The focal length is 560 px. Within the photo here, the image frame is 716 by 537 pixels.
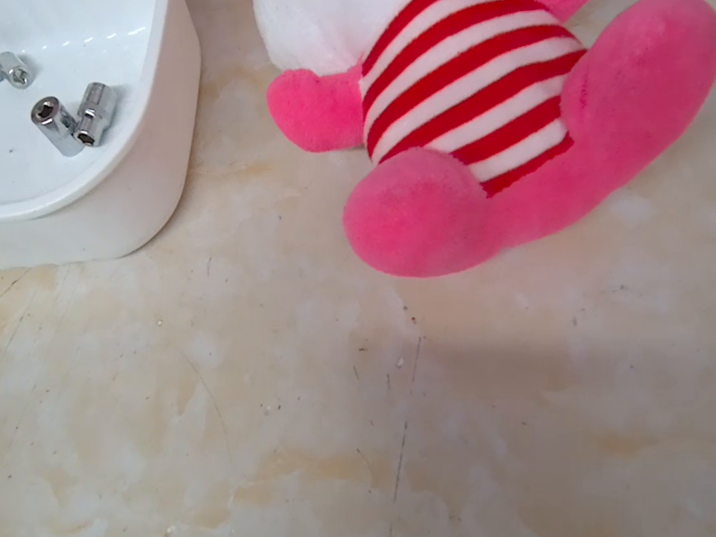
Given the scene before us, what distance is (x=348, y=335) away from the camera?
0.757 feet

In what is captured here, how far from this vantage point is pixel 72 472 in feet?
0.711

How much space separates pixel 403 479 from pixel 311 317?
0.229ft

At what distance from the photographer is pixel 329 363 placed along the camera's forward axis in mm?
227

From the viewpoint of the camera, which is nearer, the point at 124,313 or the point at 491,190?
the point at 491,190

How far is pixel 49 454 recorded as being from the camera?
22.1 centimetres

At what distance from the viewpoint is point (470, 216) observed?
0.589 feet

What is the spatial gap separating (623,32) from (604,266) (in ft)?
0.291

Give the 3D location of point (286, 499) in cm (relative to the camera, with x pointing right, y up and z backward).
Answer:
(-2.8, -8.0, -20.6)

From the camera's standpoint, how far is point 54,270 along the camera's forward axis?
259 millimetres

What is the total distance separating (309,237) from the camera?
9.90 inches

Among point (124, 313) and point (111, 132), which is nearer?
point (124, 313)

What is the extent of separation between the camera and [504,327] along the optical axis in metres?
0.226

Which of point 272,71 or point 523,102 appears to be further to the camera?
point 272,71

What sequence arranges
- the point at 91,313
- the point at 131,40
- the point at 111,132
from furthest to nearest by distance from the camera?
the point at 131,40, the point at 111,132, the point at 91,313

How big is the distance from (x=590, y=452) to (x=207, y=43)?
0.862 feet

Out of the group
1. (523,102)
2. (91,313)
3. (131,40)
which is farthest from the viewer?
(131,40)

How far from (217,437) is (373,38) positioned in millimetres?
155

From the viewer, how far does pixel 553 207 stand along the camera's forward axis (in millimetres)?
202

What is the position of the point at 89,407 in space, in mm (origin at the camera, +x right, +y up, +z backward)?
(-117, -56, -228)

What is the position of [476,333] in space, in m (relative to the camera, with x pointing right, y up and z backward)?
(0.044, -0.023, -0.226)

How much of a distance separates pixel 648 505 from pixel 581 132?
11.4cm
